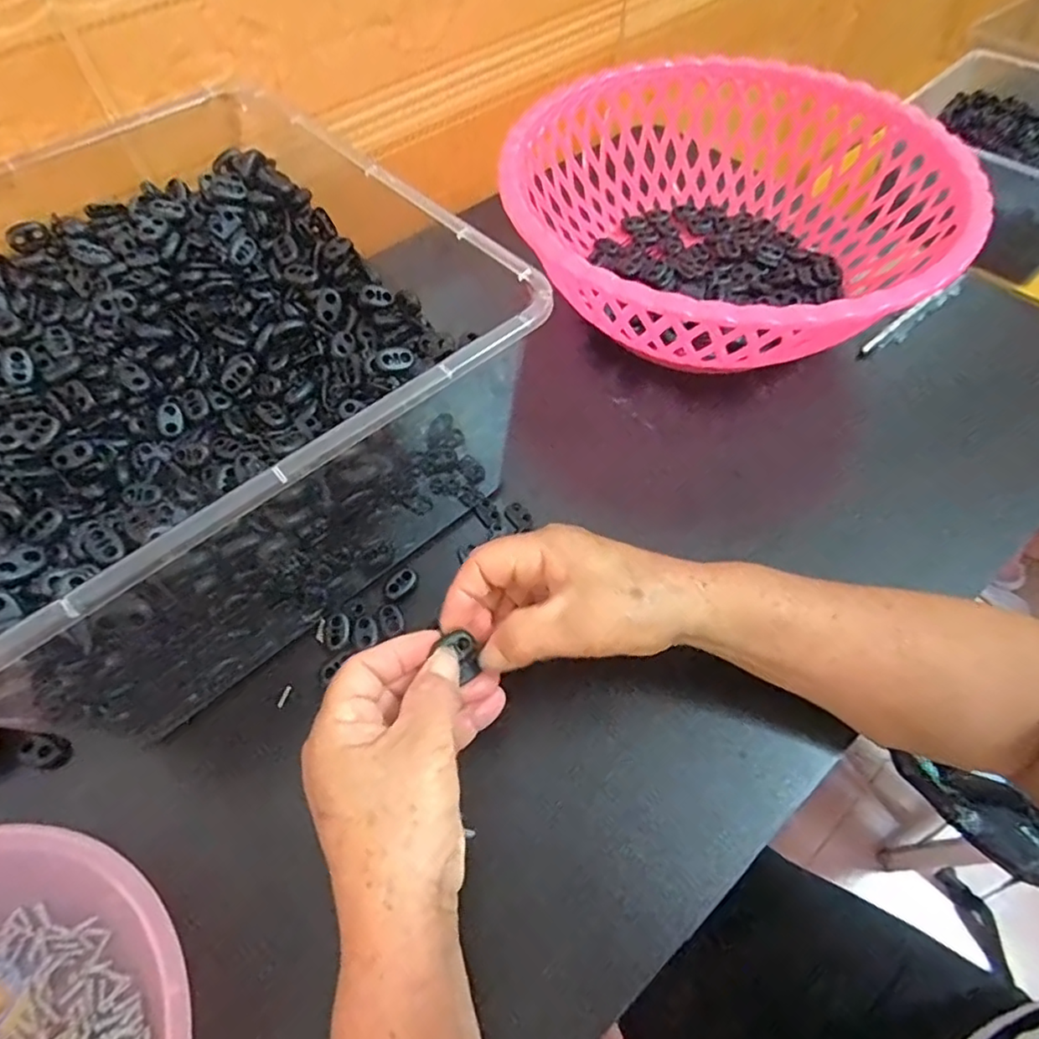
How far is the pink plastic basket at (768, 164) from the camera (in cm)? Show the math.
Edges: (506, 214), (989, 180)
True size ~ 34.7 cm
Size in pixels = sqrt((989 - 506)**2 + (214 - 180)**2) = 484 px
Focal length ~ 620 px
Depth = focal length * true size / size in pixels = 620 * 34.7 / 484 = 44.5 cm
